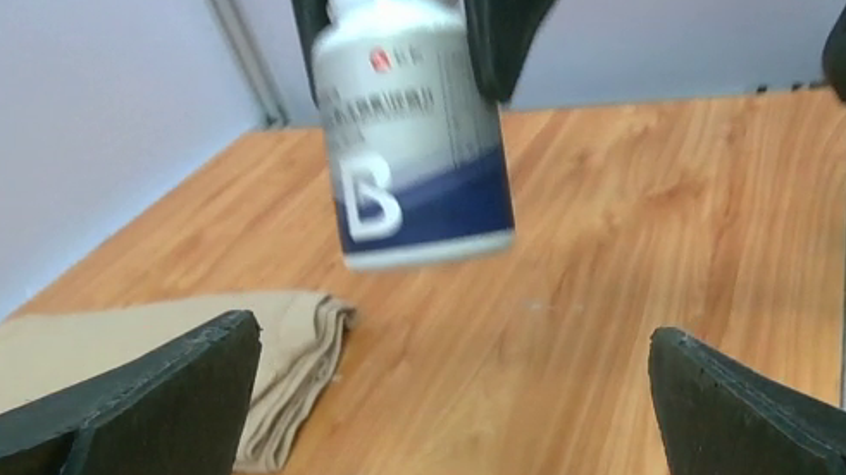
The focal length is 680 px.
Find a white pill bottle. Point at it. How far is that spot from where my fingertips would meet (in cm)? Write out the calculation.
Where the fingertips would meet: at (453, 332), depth ≈ 14.9 cm
White pill bottle: at (421, 190), depth ≈ 16.9 cm
Ahead = object depth - fingertip depth = 16.9 - 14.9 = 2.0 cm
Right of the fingertips ≈ -0.8 cm
Down from the fingertips ≈ -3.3 cm
Total distance = sqrt(ahead^2 + right^2 + down^2) = sqrt(2.0^2 + (-0.8)^2 + (-3.3)^2) = 3.9 cm
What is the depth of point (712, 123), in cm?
56.8
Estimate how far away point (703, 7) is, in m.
0.653
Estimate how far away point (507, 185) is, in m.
0.188
